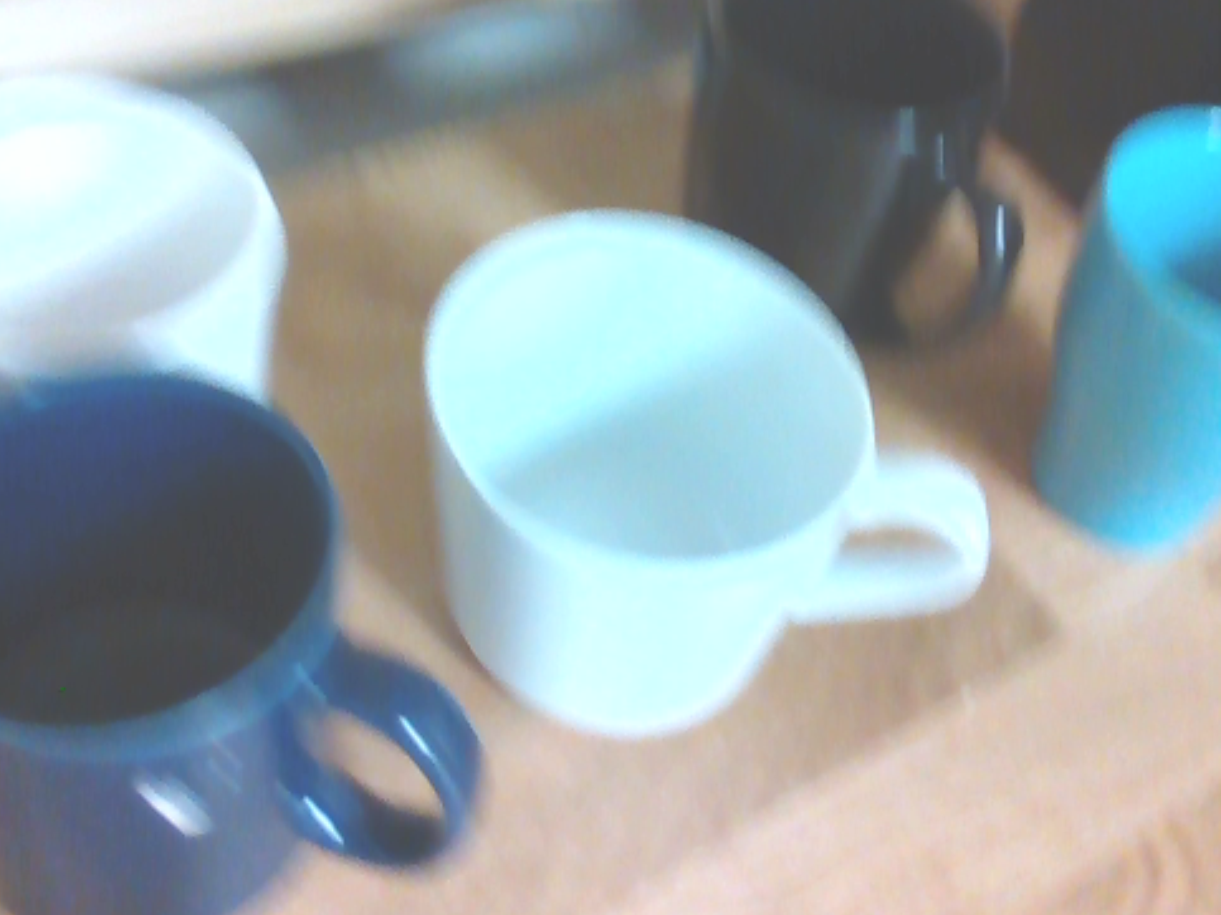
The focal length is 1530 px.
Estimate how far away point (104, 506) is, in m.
0.334
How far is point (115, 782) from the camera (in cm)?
27.0
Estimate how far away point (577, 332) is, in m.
0.389
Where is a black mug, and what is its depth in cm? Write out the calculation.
Position in the image: (853, 74)
Edge pixels: (690, 135), (977, 155)
Apparent size = √((977 − 690)² + (155 − 135)²) = 288 px
Physical size ≈ 7.8 cm
Distance from the camera = focal length × physical size / apparent size = 1530 × 7.8 / 288 = 41.4 cm
